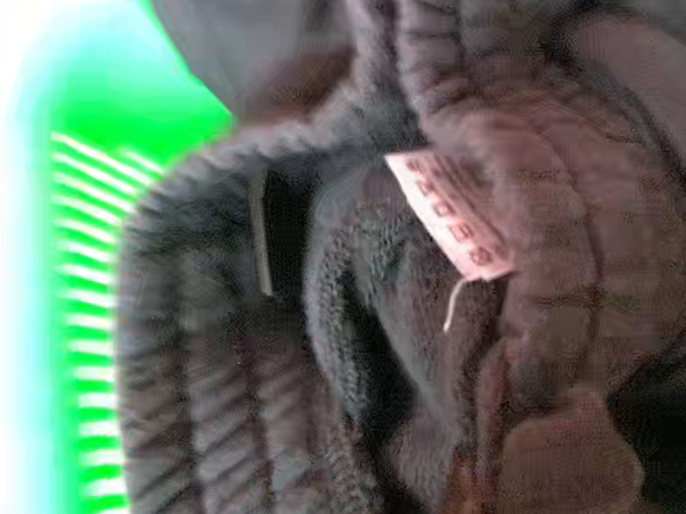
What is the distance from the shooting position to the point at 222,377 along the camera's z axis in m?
0.15

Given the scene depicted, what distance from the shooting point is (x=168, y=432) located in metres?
0.14

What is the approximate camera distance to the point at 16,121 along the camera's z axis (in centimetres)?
21.5

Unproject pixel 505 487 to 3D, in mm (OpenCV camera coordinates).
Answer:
(21, 27, 77)

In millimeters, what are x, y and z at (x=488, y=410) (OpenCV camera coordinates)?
(22, 20, 86)

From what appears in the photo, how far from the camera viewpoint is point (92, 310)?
20.1 cm

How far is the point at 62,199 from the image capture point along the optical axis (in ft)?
0.69

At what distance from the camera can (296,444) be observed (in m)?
0.14

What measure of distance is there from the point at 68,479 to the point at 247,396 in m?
0.06

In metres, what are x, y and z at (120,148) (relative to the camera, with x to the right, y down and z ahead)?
(-0.074, -0.038, 0.227)

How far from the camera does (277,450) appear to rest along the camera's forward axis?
0.14 meters

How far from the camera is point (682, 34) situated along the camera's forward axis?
109 mm

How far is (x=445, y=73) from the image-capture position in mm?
111
